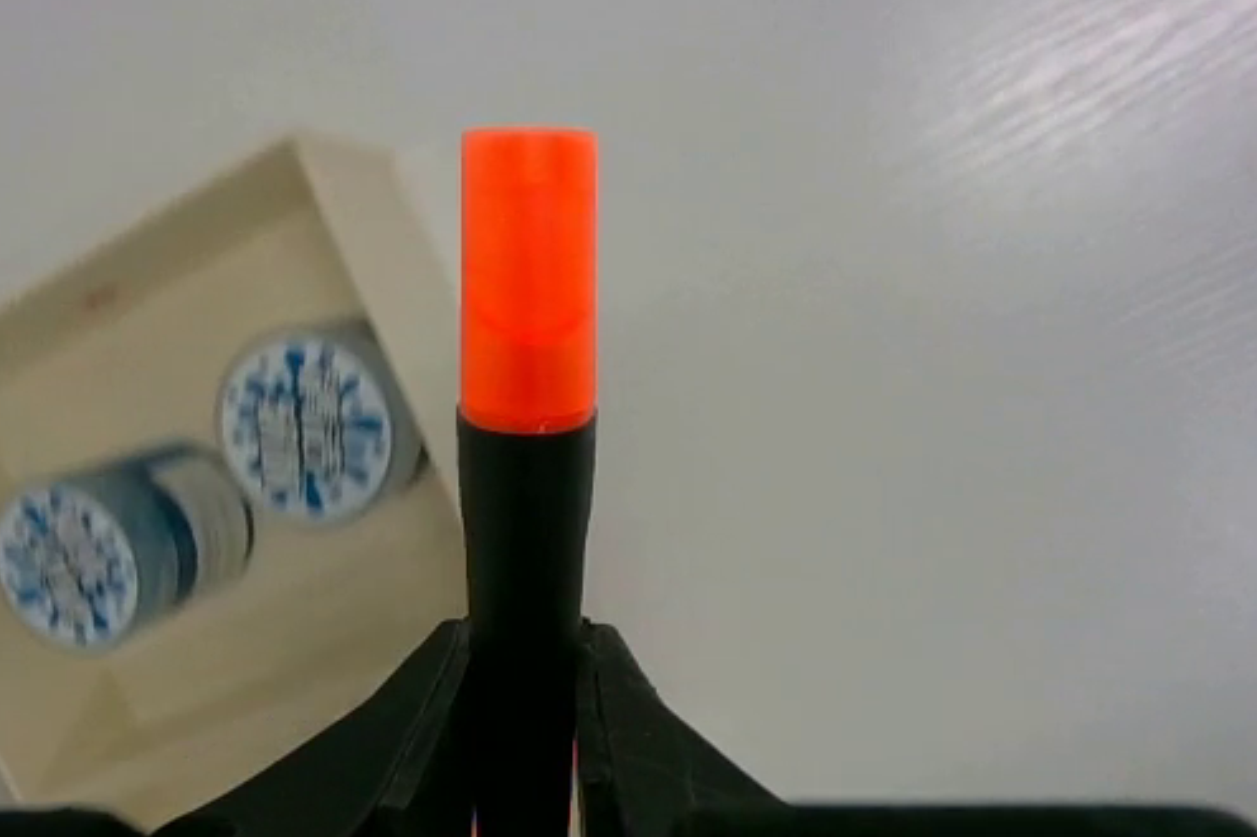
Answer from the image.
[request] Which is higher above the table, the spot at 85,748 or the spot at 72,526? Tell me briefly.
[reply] It's the spot at 72,526.
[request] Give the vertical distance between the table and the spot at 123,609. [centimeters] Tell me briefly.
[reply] Its height is 7.4 cm.
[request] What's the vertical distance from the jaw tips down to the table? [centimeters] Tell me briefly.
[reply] The tips are 21.7 cm up.
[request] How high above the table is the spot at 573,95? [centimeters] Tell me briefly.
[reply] It's 0.0 cm up.
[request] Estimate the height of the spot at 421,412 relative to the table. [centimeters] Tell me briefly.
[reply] Its height is 7.0 cm.
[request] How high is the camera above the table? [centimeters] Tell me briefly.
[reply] The camera is at 35.0 cm.
